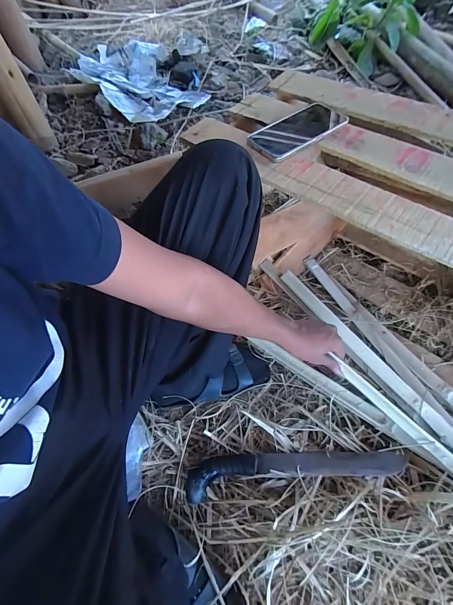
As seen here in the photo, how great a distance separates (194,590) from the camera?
0.444 metres

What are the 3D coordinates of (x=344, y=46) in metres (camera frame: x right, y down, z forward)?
(0.457, -0.995, 1.168)

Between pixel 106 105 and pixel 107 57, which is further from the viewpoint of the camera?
pixel 107 57

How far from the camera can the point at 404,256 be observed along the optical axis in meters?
0.701

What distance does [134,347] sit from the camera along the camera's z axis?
0.378m

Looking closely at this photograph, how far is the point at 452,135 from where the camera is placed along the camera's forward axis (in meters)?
0.467

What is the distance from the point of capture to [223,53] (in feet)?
4.084

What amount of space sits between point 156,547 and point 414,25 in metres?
1.775

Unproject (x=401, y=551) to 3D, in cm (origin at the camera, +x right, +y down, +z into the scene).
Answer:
(25.3, 36.0, 43.4)

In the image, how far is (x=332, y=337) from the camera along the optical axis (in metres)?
0.505

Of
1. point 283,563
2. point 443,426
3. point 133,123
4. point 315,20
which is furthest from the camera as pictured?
point 315,20

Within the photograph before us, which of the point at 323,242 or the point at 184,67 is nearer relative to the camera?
the point at 323,242

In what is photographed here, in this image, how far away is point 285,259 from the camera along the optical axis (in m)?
0.665

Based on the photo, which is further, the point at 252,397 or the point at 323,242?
the point at 323,242

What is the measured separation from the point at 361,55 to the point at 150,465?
148.0 cm

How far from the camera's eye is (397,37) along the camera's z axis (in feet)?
3.449

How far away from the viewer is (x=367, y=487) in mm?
493

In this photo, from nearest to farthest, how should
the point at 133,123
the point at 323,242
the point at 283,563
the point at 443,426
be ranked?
the point at 283,563
the point at 443,426
the point at 323,242
the point at 133,123

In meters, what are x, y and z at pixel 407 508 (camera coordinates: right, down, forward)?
(0.295, 0.336, 0.490)

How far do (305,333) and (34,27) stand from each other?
1.577 metres

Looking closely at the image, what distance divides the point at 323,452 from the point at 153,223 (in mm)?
482

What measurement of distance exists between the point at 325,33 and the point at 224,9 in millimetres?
472

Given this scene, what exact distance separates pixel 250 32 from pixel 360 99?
41.68 inches
